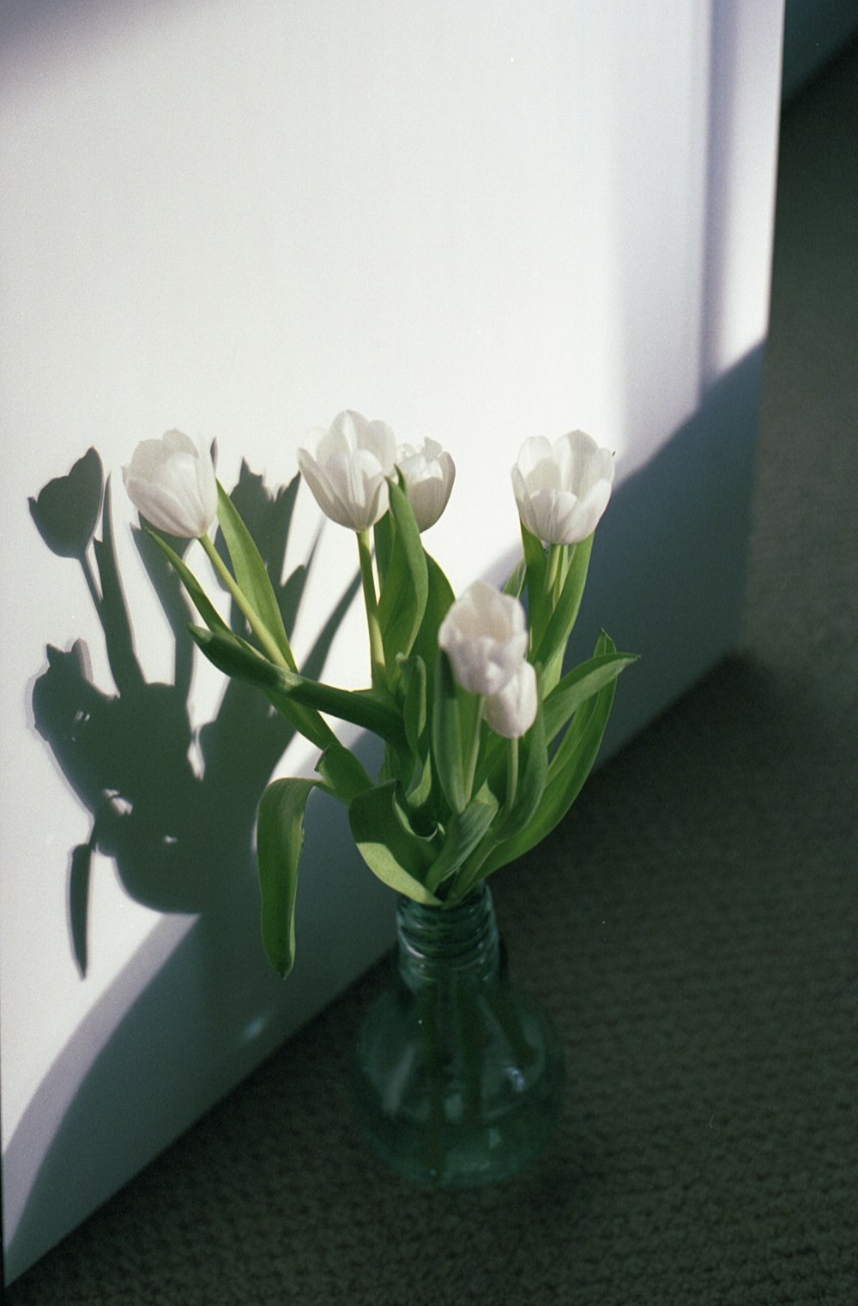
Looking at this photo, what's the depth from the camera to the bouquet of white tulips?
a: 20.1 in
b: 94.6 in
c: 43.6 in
c
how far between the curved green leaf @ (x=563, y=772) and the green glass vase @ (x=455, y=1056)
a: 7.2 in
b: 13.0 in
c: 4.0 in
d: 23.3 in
a
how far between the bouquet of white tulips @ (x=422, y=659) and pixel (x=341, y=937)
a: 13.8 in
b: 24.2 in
a
